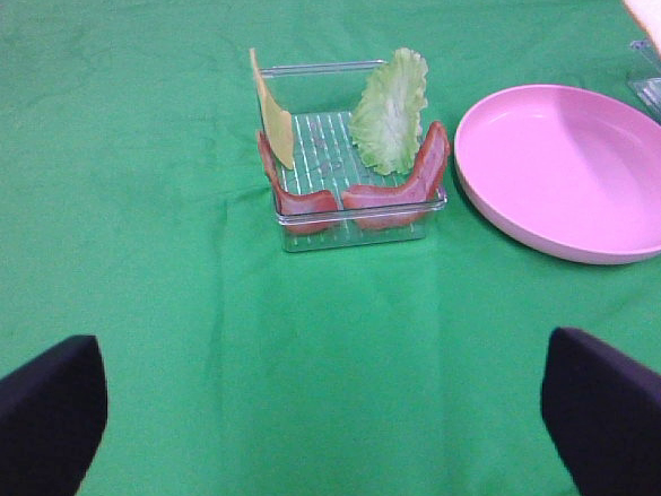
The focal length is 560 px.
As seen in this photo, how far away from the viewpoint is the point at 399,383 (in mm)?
387

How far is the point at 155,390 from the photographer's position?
14.72 inches

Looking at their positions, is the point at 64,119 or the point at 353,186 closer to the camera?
the point at 353,186

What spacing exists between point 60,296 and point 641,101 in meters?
0.593

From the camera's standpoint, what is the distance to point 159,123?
21.03 inches

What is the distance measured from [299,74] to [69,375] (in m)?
0.460

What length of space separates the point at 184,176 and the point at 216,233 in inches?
2.86

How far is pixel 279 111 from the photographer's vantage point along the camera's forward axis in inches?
20.42

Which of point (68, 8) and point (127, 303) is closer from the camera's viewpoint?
point (127, 303)

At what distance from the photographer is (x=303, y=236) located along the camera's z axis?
44.1 centimetres

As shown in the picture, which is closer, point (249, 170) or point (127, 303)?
point (127, 303)

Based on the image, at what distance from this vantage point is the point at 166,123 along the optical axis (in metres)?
0.535

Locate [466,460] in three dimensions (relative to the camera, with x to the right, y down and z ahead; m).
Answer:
(0.085, 0.133, 0.359)

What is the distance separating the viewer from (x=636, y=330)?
1.392 feet

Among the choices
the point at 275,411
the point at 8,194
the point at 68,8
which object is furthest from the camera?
the point at 68,8

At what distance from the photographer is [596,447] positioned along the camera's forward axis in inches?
4.11

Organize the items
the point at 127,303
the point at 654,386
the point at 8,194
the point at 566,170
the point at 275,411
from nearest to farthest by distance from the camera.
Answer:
the point at 654,386, the point at 275,411, the point at 127,303, the point at 8,194, the point at 566,170

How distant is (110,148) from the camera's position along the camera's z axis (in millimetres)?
510

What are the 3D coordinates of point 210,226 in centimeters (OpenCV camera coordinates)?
(-9.9, -1.8, 46.0)

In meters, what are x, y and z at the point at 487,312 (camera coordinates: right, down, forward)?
(0.118, 0.048, 0.426)

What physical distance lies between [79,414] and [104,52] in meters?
0.582

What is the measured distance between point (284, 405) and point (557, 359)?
28.0cm

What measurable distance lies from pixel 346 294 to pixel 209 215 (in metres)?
0.136
